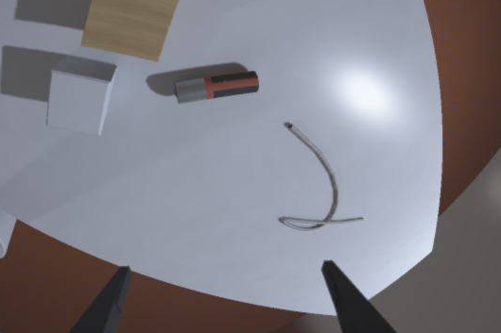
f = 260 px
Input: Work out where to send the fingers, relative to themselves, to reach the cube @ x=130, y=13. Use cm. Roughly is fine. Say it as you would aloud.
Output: five centimetres to the left; ten centimetres up; eight centimetres forward
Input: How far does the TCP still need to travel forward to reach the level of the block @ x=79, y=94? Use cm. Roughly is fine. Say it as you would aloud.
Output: eight centimetres
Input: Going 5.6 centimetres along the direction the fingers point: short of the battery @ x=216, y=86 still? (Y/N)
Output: Y
